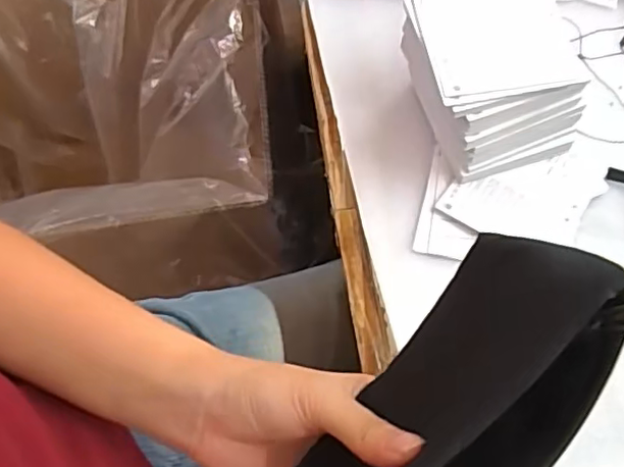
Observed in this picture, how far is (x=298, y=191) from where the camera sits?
0.68m

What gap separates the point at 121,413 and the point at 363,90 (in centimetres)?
29.6

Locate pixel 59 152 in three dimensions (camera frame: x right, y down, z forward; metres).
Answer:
(-0.446, -0.145, 1.206)

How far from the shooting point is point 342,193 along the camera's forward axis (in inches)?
18.35

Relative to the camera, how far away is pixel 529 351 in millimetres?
211

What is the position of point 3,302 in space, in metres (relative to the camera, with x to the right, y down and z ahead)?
(-0.148, 0.034, 0.327)

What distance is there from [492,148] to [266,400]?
0.25m

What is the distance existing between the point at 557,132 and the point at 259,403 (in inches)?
11.64

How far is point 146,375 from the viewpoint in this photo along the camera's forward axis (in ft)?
1.02

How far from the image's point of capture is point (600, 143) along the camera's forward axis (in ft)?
1.49

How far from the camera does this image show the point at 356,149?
1.553 ft

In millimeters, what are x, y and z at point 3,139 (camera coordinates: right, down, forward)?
(-533, -165, 1190)

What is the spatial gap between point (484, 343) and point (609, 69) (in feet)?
1.15

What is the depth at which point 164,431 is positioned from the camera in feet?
1.01

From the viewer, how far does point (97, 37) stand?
0.92m

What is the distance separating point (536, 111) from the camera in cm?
40.3
